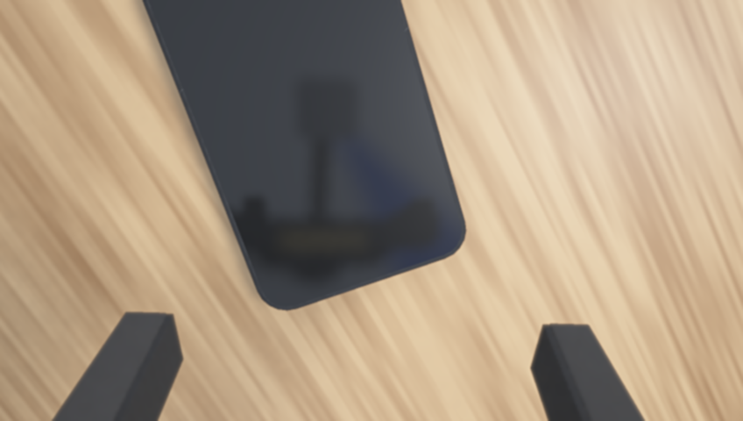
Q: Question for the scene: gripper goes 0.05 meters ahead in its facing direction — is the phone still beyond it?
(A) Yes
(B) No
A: (A) Yes
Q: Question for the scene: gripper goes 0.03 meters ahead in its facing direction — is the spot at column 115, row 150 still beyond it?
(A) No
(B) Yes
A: (B) Yes
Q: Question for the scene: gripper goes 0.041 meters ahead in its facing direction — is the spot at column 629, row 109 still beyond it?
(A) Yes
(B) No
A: (A) Yes
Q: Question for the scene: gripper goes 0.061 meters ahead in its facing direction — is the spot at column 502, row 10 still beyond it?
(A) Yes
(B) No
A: (A) Yes
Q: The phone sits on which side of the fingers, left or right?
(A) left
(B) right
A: (A) left
